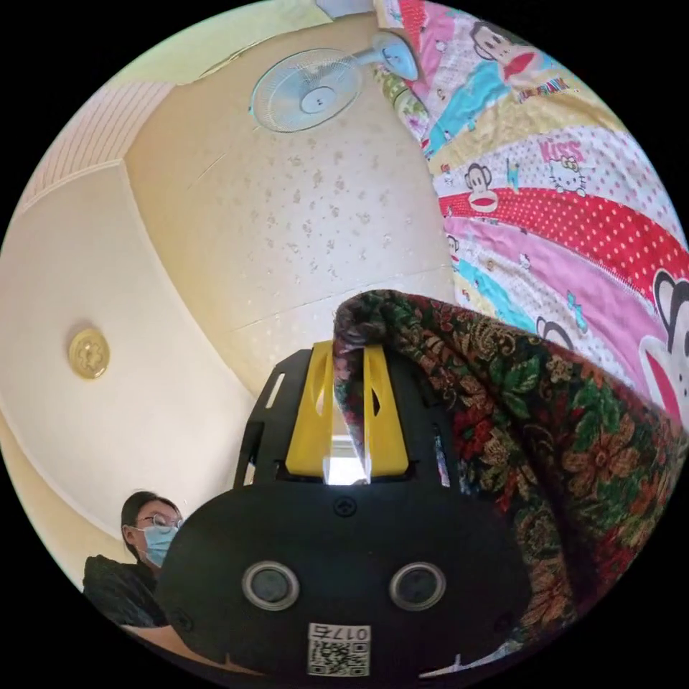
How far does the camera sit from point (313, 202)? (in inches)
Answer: 38.0 inches
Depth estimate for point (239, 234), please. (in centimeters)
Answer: 113.8 centimeters
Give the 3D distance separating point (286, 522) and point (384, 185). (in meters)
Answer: 1.253 meters
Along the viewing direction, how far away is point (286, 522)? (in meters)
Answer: 0.040 meters
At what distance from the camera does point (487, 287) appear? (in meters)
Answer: 0.658 meters
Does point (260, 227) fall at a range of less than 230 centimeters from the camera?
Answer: yep
